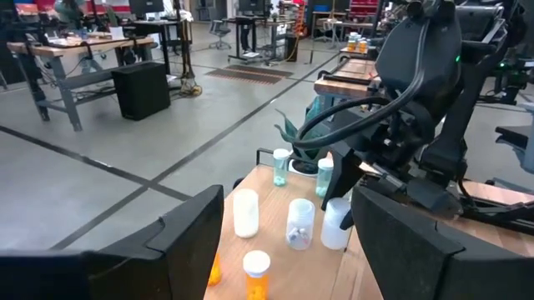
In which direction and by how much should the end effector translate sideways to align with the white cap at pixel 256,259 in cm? Left 2.2 cm
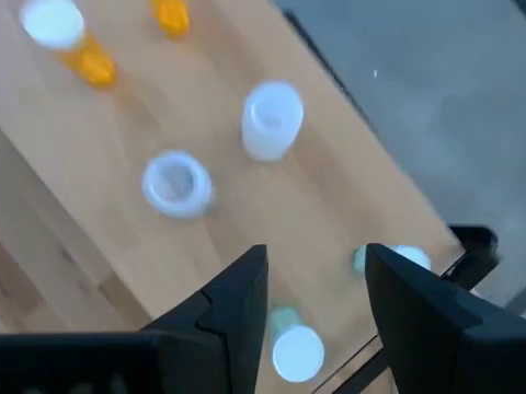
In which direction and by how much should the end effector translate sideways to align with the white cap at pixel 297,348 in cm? Left 0.6 cm
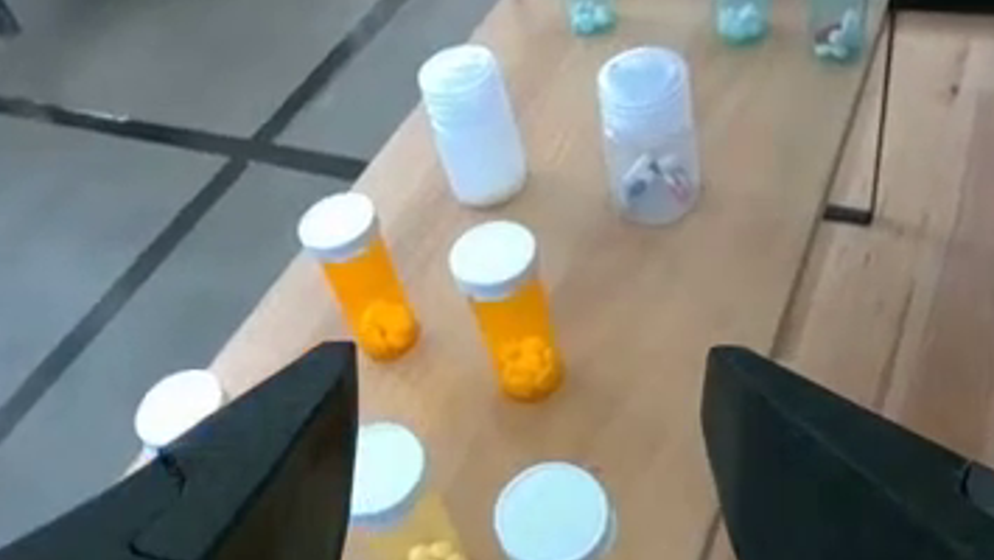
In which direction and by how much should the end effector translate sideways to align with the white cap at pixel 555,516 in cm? Right 1.0 cm
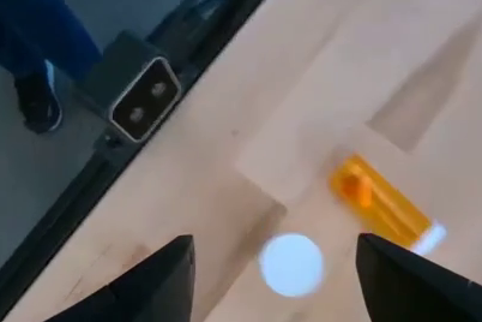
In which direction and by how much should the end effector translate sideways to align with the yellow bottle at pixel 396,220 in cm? Right 7.0 cm
